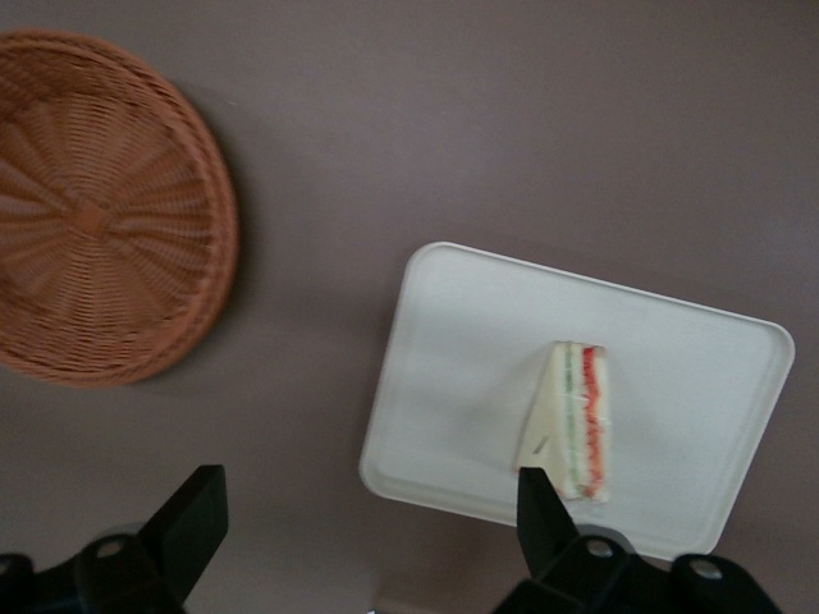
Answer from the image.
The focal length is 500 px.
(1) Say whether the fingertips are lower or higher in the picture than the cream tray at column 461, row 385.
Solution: The fingertips are lower in the picture.
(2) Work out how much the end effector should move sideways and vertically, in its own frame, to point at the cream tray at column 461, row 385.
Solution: In the gripper frame, pointing the fingers straight at the cream tray at column 461, row 385 calls for a shift of 6.2 cm to the right and 7.3 cm down.
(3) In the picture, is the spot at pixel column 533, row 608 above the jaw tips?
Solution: No.
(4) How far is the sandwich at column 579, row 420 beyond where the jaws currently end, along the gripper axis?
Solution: 26.2 cm along the approach axis.
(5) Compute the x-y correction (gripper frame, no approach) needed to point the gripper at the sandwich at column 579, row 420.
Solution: To line the gripper up with the sandwich at column 579, row 420 in its own frame, it should move 16.0 cm to the right and 8.6 cm down.
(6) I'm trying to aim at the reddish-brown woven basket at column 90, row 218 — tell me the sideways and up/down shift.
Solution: 28.2 cm to the left and 9.1 cm up in the gripper's own frame.
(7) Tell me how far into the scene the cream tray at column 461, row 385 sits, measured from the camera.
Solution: Depth: 49.1 cm.
